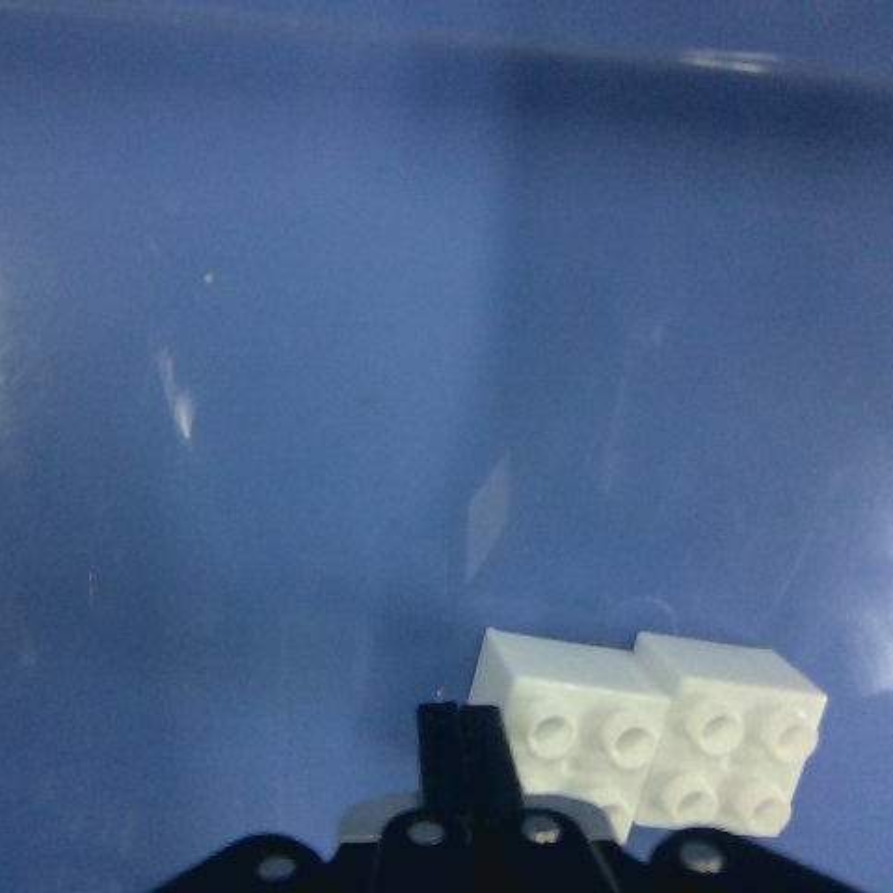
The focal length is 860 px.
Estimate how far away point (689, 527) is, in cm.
17.5
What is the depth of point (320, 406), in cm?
15.7
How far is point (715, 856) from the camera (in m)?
0.104
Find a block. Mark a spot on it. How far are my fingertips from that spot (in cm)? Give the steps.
Where the fingertips would meet: at (457, 759), depth ≈ 16.0 cm
Block: at (581, 706), depth ≈ 15.8 cm
Forward = object depth − fingertip depth = 15.8 − 16.0 = -0.2 cm
Right of the fingertips ≈ 2.3 cm
Down from the fingertips ≈ -1.1 cm
Straight-line distance = √(forward² + right² + down²) = √((-0.2)² + 2.3² + (-1.1)²) = 2.6 cm
